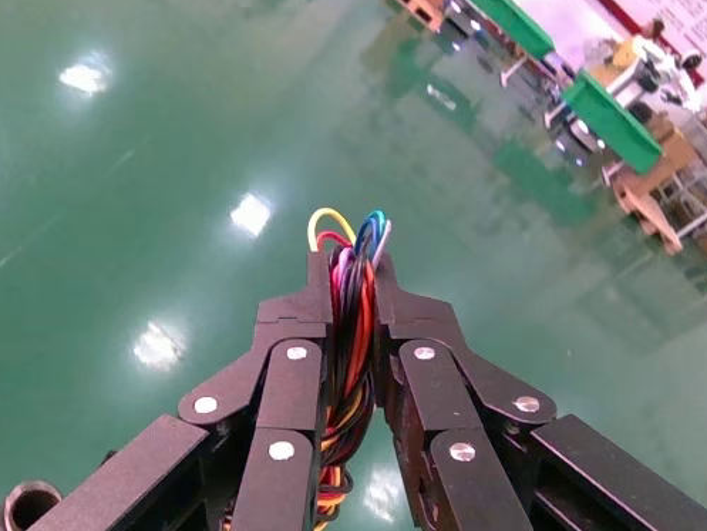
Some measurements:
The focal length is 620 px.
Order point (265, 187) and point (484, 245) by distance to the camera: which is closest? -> Point (265, 187).
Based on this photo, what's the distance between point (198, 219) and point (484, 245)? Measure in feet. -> 5.3 feet.
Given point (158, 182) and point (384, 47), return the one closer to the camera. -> Point (158, 182).
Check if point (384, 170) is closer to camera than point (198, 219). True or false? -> False.
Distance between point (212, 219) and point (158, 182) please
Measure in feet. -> 0.6 feet.
